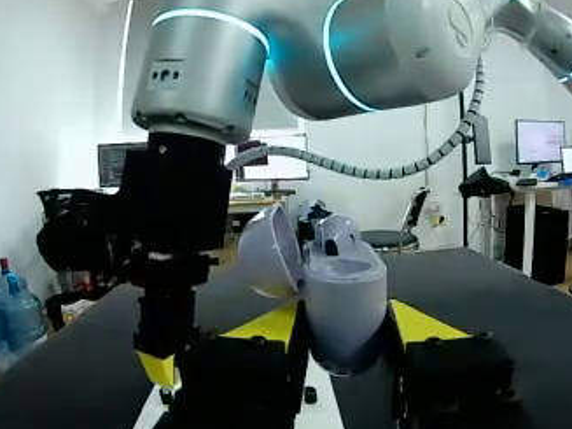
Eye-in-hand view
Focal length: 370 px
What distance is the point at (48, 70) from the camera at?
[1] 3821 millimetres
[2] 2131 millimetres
2
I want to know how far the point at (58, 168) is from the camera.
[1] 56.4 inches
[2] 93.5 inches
2
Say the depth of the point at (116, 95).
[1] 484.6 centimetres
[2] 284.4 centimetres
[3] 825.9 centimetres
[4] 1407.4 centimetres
2
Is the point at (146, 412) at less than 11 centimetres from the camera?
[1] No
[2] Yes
1
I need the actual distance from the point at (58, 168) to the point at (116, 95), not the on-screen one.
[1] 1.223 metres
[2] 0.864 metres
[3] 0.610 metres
2
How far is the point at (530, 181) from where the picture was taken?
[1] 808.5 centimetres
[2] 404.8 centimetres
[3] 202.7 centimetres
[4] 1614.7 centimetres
3
